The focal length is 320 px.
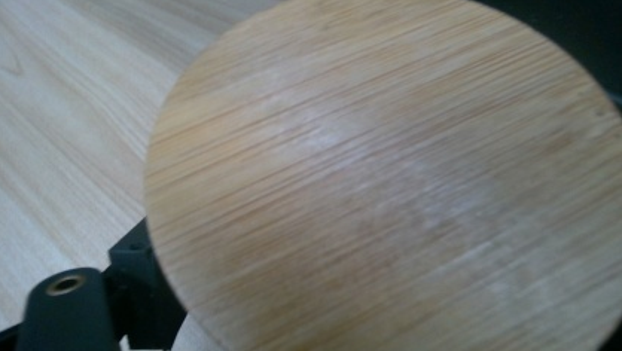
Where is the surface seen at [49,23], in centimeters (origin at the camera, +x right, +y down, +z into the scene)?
(-15.7, -9.2, 19.3)

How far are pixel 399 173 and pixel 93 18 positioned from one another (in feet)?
0.746

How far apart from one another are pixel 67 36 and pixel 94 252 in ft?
0.453

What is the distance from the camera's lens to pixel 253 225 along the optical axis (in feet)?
0.133

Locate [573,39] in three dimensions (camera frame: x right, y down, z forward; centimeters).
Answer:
(11.9, -6.2, 14.7)

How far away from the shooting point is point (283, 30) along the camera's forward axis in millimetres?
56

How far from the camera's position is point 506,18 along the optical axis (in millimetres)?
55

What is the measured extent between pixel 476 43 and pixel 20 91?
216 mm

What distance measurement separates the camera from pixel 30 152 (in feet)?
0.495

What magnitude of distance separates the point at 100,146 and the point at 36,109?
1.86 inches

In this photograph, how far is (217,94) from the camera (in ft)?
0.166

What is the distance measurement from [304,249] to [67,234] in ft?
0.449

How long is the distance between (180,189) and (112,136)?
0.443 ft

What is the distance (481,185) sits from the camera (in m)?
0.042

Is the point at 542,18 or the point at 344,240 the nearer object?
the point at 344,240

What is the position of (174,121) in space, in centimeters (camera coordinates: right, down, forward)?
(-2.1, -0.8, 4.9)

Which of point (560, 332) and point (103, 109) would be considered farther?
point (103, 109)

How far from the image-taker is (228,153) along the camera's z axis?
46mm

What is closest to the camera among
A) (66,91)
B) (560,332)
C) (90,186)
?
(560,332)

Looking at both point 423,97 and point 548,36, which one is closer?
point 423,97

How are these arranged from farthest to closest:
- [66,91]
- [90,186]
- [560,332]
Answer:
[66,91], [90,186], [560,332]

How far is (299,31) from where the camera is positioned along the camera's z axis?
0.056 metres

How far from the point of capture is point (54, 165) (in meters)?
0.147
